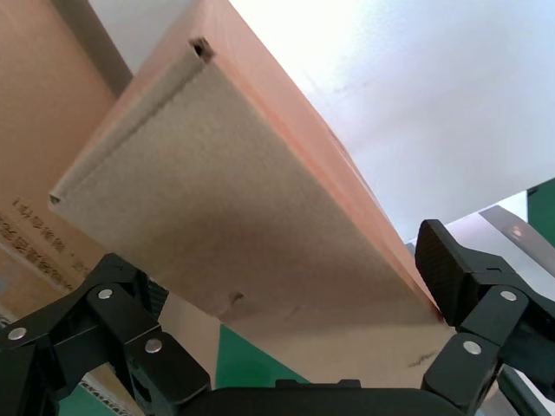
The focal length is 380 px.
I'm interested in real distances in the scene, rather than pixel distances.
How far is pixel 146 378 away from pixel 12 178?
0.131 meters

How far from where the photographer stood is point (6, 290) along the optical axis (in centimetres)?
14.0

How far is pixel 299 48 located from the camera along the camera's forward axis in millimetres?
277

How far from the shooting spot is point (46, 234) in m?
0.169

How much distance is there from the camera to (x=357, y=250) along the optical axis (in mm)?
107

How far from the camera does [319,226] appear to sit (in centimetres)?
10.1

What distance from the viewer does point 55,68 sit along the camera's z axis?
226 millimetres

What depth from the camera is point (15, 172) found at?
16.5 cm

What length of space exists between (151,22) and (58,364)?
225 mm

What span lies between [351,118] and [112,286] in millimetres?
259

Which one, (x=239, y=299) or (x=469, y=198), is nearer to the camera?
(x=239, y=299)

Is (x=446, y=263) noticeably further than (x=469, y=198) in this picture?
No

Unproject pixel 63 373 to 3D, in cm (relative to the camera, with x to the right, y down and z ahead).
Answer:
(-5.6, 4.3, 9.7)

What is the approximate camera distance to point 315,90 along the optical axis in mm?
298

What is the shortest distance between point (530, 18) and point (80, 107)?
0.345 metres

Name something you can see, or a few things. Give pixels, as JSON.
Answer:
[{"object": "box", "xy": [256, 217]}]

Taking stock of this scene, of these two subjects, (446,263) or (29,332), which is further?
(446,263)

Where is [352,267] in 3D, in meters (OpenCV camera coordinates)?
(0.022, 0.018, 0.111)
